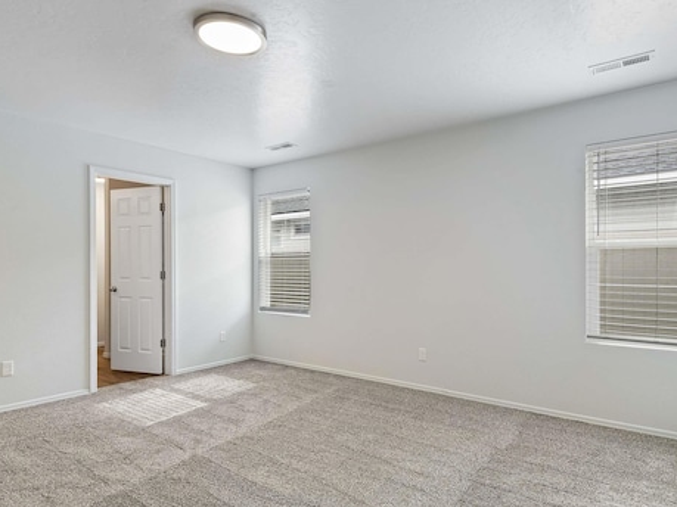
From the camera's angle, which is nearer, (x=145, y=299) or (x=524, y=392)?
(x=524, y=392)

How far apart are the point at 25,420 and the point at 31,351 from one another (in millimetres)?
662

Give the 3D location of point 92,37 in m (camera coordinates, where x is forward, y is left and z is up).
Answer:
(2.64, 1.41, 1.24)

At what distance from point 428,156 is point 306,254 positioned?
6.38 feet

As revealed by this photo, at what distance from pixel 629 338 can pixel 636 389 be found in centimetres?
38

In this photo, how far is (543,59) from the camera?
280 centimetres

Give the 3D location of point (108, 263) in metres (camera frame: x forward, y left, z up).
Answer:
(6.30, 3.20, -0.14)

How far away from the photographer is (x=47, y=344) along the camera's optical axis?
4.11 metres

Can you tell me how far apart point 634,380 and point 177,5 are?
3.83 metres

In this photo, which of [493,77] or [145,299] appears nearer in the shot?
[493,77]

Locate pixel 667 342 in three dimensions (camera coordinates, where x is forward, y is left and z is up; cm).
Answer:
(307, -241, -65)

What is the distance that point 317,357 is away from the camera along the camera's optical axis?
17.0ft

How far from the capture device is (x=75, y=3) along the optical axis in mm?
2314

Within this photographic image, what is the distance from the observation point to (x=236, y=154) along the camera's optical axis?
5232 millimetres

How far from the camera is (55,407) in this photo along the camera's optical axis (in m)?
3.92

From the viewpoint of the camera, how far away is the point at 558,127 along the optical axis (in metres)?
3.55

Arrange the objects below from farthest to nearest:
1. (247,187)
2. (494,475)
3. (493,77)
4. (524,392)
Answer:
(247,187), (524,392), (493,77), (494,475)

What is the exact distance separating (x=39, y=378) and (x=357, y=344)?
3.00 metres

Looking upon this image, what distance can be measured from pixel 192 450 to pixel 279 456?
23.9 inches

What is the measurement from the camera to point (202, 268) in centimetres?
539

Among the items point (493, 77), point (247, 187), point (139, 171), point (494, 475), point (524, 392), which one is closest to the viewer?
point (494, 475)

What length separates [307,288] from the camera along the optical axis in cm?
538

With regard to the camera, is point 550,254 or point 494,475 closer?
point 494,475
